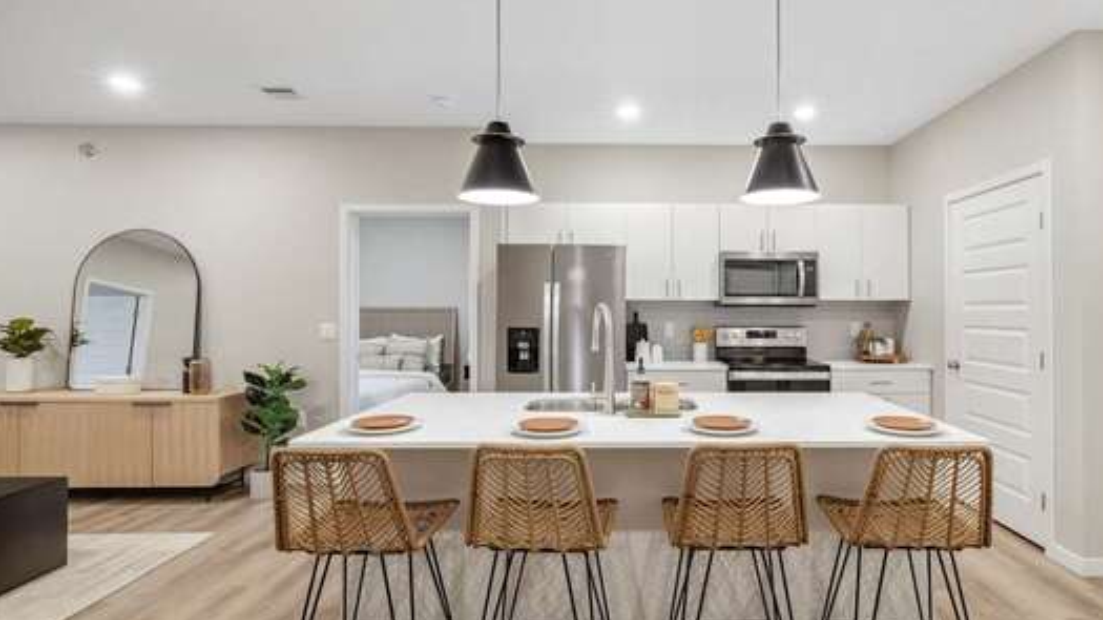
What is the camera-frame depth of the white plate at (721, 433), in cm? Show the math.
Edge pixels: (686, 429), (756, 433)
True span across the view ≈ 22.4 cm
Span in the image = √((756 - 686)² + (433 - 429)²) = 70 px
Focal length ≈ 650 px
Depth = focal length · true span / span in the image = 650 · 22.4 / 70 = 208.0 cm
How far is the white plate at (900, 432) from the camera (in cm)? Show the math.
Edge pixels: (867, 428), (943, 433)
True span across the view ≈ 24.1 cm
Span in the image = √((943 - 867)² + (433 - 428)²) = 76 px
Depth = focal length · true span / span in the image = 650 · 24.1 / 76 = 206.1 cm
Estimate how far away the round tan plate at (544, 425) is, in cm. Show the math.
Edge pixels: (518, 424), (578, 424)
True span across the view ≈ 19.7 cm
Span in the image = 578 - 518 = 60 px
Depth = focal length · true span / span in the image = 650 · 19.7 / 60 = 213.4 cm
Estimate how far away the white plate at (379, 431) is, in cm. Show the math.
Edge pixels: (346, 428), (419, 427)
True span across the view ≈ 23.4 cm
Span in the image = √((419 - 346)² + (428 - 427)²) = 73 px
Depth = focal length · true span / span in the image = 650 · 23.4 / 73 = 208.4 cm
